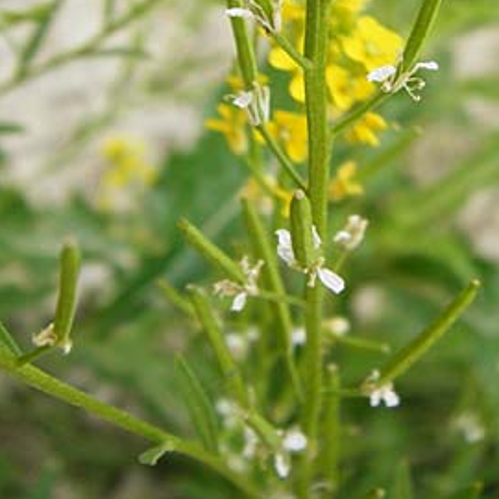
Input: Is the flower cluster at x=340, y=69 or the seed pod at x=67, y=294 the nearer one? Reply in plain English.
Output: Of the flower cluster at x=340, y=69 and the seed pod at x=67, y=294, the camera is closer to the seed pod.
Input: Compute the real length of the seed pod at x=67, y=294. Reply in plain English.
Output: Taking its longest dimension, the seed pod at x=67, y=294 measures about 1.1 cm.
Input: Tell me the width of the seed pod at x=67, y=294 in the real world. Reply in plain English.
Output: The true width of the seed pod at x=67, y=294 is 0.2 cm.
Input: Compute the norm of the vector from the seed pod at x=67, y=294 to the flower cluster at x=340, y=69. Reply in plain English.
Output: From the seed pod at x=67, y=294 to the flower cluster at x=340, y=69 it is 5.0 cm.
